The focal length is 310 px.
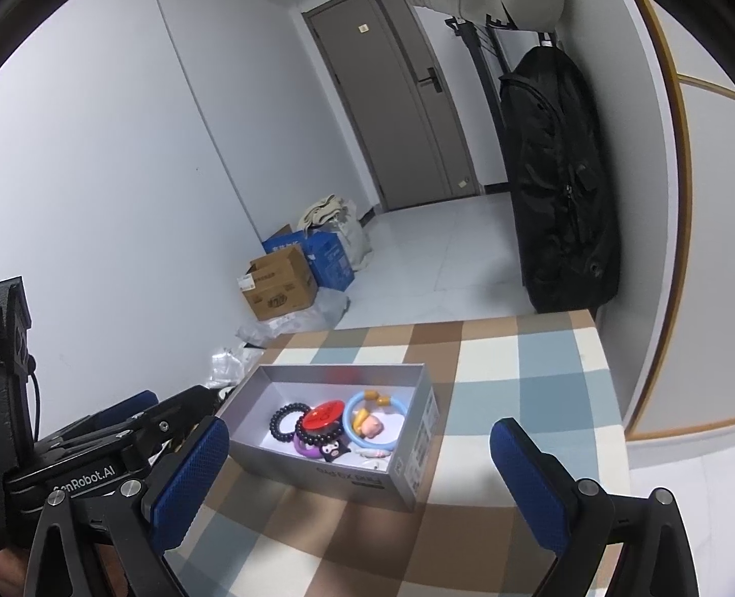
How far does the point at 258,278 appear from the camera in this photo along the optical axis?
120.5 cm

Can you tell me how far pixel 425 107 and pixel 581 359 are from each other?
239.0 cm

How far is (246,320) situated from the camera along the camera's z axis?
4.325 ft

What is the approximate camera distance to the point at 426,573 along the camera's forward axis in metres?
0.14

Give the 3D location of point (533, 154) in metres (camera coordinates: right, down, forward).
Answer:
(0.225, -0.201, 0.352)

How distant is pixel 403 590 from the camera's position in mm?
133

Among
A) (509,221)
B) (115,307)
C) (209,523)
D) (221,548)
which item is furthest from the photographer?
(509,221)

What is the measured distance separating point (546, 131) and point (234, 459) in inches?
20.66

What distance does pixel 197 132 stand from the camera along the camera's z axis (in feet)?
3.64

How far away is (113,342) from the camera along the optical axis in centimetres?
76.8

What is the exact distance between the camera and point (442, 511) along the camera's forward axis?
17.9cm

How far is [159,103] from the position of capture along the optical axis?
2.982ft

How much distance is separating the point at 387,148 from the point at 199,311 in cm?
196.8

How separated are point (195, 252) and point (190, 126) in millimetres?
594

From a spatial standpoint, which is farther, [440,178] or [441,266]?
[440,178]

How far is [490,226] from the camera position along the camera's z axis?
1724mm

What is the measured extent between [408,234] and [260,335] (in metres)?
1.19

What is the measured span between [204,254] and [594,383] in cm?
129.5

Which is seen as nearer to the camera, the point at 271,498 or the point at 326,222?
the point at 271,498

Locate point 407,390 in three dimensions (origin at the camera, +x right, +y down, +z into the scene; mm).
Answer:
(34, 76, 254)

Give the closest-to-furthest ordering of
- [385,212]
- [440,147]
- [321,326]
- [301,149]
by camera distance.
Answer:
[321,326] < [301,149] < [440,147] < [385,212]

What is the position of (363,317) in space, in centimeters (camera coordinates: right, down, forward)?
(-1.5, 7.9, 130.5)

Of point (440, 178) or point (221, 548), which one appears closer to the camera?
point (221, 548)
